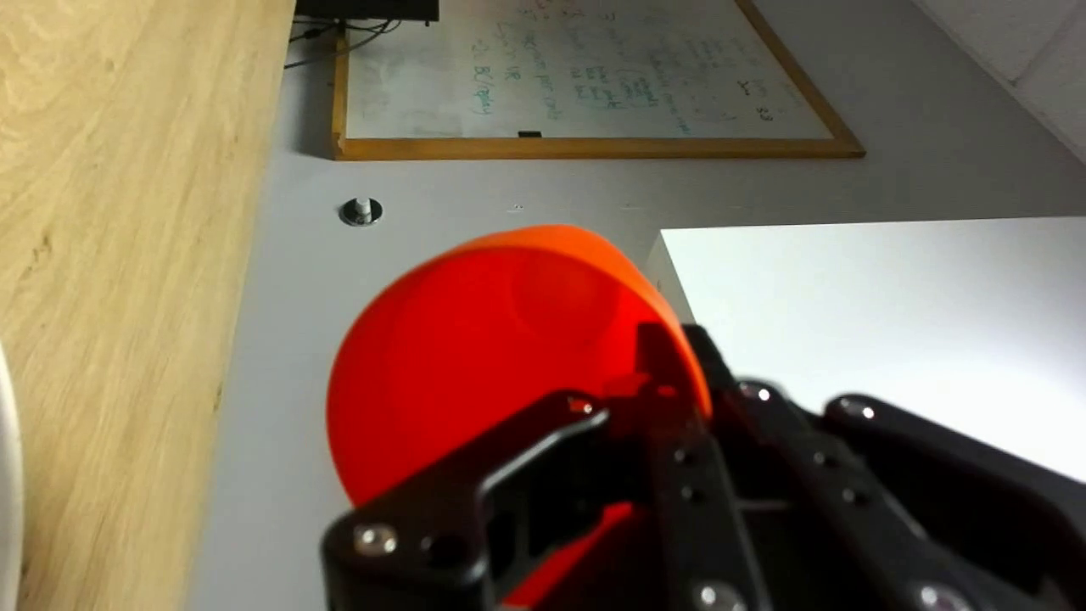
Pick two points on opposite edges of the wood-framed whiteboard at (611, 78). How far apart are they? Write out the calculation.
True span ≈ 102.1 cm
Edge pixels: (334, 80), (808, 78)
Span in pixels = √((808 − 334)² + (80 − 78)²) = 474 px
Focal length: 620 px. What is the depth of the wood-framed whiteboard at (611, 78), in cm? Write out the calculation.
Depth = focal length × true span ÷ span in pixels = 620 × 102.1 ÷ 474 = 133.5 cm
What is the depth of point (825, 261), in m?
0.764
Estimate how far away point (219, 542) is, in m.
0.677
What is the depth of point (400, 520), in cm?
9.0
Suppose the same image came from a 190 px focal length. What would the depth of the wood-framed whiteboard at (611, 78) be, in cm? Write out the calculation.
Depth = focal length × true span ÷ span in pixels = 190 × 102.1 ÷ 474 = 40.9 cm
